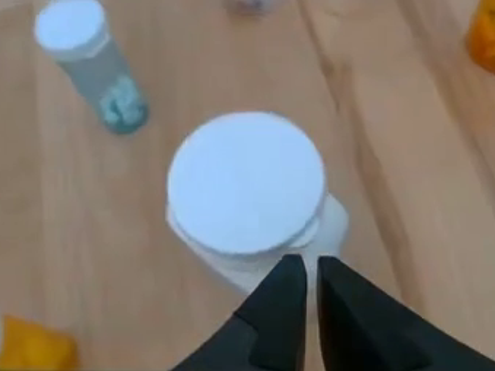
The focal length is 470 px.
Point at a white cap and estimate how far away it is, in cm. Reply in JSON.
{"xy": [247, 178], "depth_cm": 11.5}
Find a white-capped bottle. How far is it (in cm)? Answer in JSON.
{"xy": [72, 27], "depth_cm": 16.9}
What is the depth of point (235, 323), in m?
0.073
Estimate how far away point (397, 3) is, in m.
0.238
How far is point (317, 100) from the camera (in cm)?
21.9
